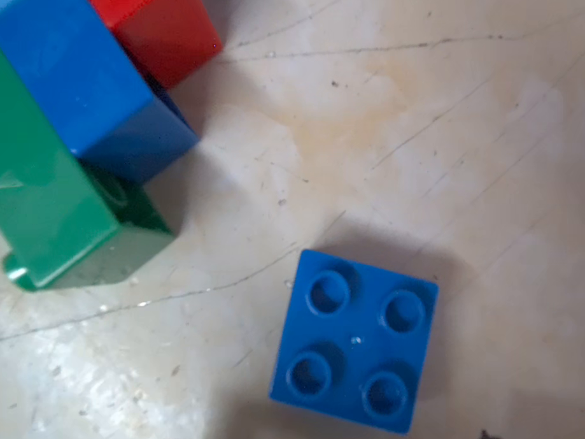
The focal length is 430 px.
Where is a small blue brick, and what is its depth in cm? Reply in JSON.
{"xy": [358, 320], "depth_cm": 9.7}
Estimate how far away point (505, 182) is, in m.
0.118
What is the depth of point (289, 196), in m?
0.117
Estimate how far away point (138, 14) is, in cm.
9.1
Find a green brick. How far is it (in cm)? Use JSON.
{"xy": [65, 214], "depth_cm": 8.6}
